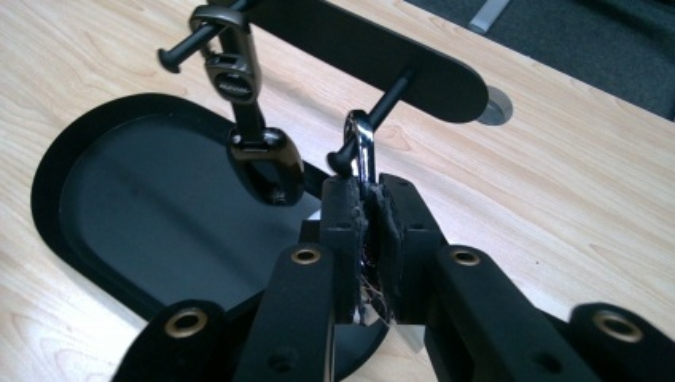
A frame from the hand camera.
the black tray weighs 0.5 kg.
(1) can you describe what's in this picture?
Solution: a black gripper is holding a shiny metal keychain near a black stand with pegs, with a dark keychain hanging on the left peg above a black tray on a light wood table.
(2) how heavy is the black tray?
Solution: the black tray weighs 0.5 kg.
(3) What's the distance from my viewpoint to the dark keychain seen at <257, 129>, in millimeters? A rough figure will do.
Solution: 165 millimetres
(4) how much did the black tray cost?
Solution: i can't tell the tray's price from a photo.
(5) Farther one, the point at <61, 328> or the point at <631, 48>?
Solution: the point at <631, 48>
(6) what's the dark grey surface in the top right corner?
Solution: it looks like carpeted floor
